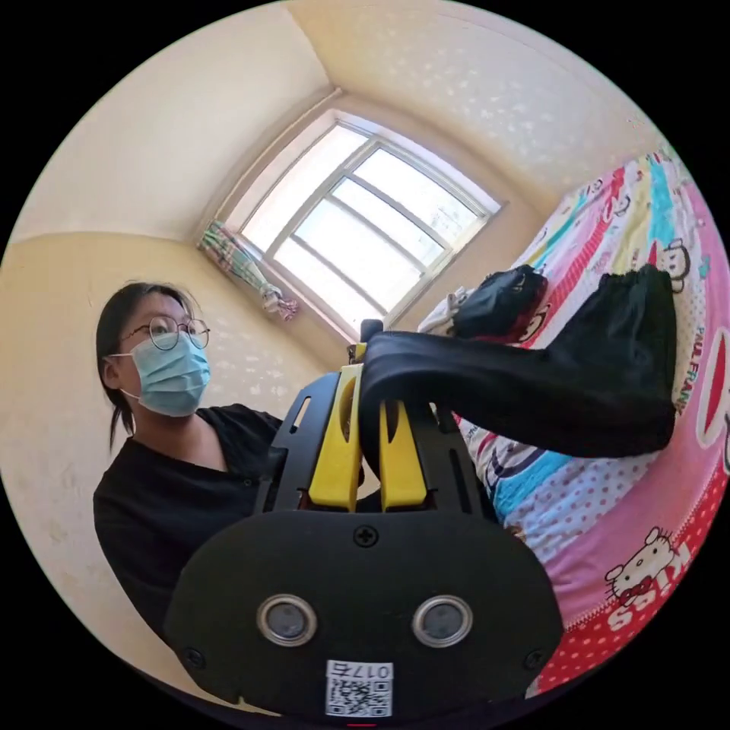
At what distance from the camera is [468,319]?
2.291 feet

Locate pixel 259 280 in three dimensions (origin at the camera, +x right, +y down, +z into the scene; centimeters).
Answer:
(-92.3, -78.6, 158.7)

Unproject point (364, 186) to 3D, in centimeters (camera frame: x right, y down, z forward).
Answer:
(-3.2, -173.7, 154.5)

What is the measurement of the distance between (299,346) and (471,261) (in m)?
1.524

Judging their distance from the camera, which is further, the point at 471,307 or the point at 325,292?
the point at 325,292

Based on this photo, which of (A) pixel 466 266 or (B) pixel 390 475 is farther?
(A) pixel 466 266

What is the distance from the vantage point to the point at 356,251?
68.32 inches

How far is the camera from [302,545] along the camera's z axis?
41 mm

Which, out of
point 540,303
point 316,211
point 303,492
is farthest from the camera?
point 316,211

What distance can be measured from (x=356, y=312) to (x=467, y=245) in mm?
1074

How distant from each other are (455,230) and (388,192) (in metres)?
0.706

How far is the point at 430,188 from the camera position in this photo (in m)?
1.476

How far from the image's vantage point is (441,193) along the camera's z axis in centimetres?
147.2

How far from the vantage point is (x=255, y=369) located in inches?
46.88

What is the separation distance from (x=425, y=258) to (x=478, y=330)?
1.278 meters

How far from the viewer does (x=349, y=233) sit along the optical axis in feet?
5.586

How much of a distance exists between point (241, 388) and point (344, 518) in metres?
1.164

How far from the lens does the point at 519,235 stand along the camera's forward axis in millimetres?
1207

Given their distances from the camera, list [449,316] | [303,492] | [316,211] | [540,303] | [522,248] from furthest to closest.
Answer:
[316,211], [522,248], [449,316], [540,303], [303,492]

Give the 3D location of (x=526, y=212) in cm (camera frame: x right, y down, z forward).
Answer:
(129.0, -130.7, 114.5)

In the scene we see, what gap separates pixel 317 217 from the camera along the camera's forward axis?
169.9 centimetres

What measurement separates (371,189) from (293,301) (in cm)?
127.7

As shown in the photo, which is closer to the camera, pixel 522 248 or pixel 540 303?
pixel 540 303
